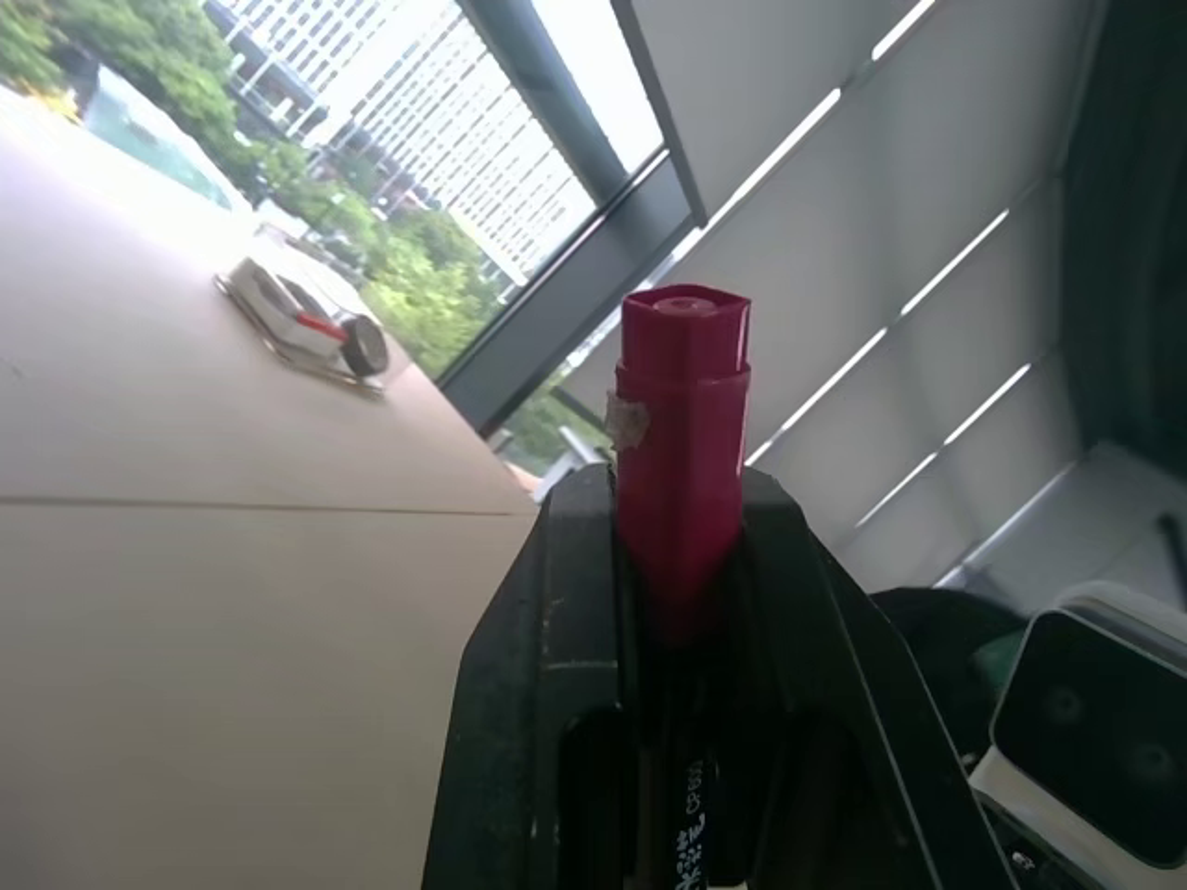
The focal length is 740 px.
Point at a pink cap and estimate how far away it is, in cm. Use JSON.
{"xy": [681, 429], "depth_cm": 6.6}
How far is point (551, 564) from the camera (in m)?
0.072
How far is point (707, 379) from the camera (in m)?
0.065
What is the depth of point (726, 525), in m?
0.070
